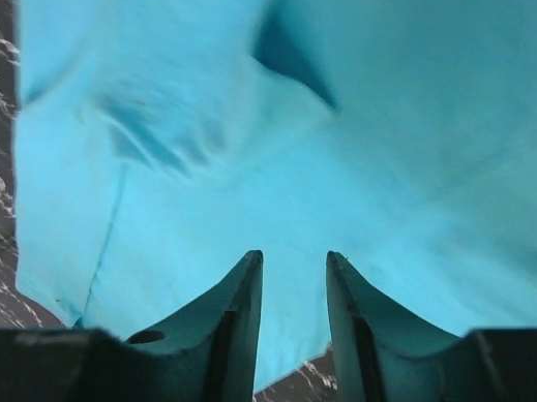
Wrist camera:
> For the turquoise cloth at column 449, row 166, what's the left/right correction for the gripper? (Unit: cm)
Right by 7.3 cm
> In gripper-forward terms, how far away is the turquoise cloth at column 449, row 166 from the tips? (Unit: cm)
5.5 cm
